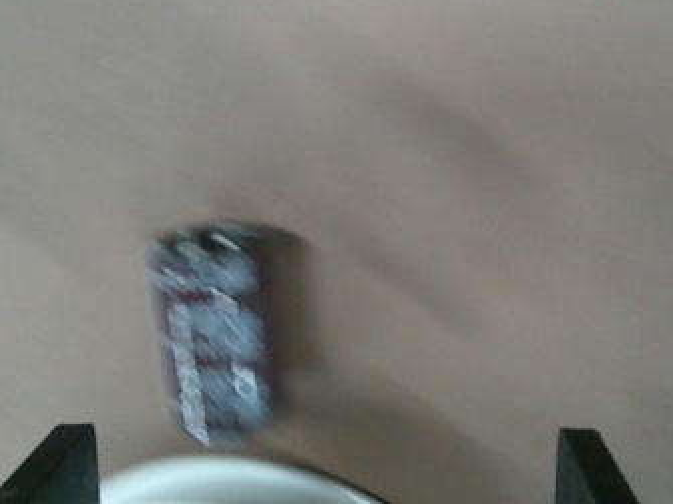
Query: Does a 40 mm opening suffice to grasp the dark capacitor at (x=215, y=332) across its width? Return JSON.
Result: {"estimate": true}
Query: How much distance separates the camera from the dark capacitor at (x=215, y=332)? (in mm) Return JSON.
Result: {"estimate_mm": 183}
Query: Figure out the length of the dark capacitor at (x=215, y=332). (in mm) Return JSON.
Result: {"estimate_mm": 52}
